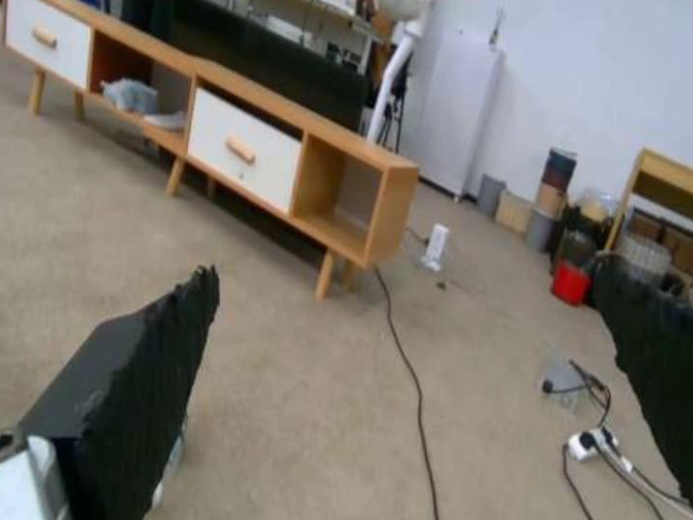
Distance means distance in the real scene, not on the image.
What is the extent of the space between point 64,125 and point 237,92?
93.0cm

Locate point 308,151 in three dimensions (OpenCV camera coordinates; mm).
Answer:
(-116, -258, 1502)

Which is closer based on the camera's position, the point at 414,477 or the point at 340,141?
the point at 414,477

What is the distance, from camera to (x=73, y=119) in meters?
2.114

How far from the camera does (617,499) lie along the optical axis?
44.66 inches

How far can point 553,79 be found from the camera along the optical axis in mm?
3914

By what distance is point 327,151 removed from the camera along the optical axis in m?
1.607

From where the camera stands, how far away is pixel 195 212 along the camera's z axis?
1739 millimetres

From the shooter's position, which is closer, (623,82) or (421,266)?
(421,266)

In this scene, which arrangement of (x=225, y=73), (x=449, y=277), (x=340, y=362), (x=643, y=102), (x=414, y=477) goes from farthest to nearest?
(x=643, y=102) → (x=449, y=277) → (x=225, y=73) → (x=340, y=362) → (x=414, y=477)

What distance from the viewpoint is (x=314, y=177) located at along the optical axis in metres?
1.581

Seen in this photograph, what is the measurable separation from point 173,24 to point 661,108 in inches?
142.80

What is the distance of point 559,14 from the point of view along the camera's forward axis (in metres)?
3.840

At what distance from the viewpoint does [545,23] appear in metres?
3.892

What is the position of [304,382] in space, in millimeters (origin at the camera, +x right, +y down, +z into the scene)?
(-97, 221, 1111)

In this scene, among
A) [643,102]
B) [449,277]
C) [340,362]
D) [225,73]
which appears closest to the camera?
[340,362]

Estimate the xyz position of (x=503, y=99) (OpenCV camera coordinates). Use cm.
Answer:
(140.4, -106.6, 409.7)

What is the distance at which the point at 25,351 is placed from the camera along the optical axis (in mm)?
892

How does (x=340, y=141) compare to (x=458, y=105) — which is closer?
(x=340, y=141)

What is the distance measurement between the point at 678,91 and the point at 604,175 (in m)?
0.696

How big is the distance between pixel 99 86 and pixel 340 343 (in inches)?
50.43

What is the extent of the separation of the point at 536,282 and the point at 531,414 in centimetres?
149.0

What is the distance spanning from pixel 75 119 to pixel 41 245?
1.094 m
